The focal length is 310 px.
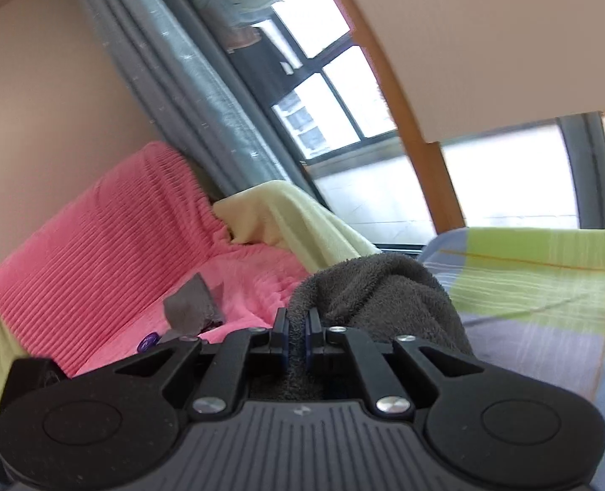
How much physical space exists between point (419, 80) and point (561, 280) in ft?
0.794

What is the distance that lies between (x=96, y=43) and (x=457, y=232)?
1425 mm

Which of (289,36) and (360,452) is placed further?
(289,36)

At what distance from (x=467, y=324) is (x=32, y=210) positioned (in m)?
1.281

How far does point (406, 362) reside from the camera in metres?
0.076

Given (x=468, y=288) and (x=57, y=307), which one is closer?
(x=468, y=288)

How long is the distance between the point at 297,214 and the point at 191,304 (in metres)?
0.278

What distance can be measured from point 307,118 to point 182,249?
8.243 ft

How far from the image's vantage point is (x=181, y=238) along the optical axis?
0.952 m

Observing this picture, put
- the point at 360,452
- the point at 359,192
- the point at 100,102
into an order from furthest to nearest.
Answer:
1. the point at 359,192
2. the point at 100,102
3. the point at 360,452

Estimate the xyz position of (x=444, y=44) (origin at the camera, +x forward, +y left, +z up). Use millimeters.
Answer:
(231, -135, 189)

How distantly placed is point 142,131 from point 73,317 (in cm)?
69.9

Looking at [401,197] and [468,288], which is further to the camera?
[401,197]

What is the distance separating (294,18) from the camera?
2.237 metres

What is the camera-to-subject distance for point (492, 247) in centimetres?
28.9

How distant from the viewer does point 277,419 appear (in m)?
0.053

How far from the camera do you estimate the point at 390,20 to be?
10.02 inches

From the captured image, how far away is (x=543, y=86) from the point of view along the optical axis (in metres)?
0.182

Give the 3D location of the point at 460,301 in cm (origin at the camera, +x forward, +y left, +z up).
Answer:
(27.6, -15.4, -5.5)

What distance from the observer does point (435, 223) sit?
360mm

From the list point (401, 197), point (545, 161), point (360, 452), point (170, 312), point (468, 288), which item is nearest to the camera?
point (360, 452)

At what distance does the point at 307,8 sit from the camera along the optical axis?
2087 mm

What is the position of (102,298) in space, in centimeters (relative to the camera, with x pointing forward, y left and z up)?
(83.0, 62.4, -17.0)
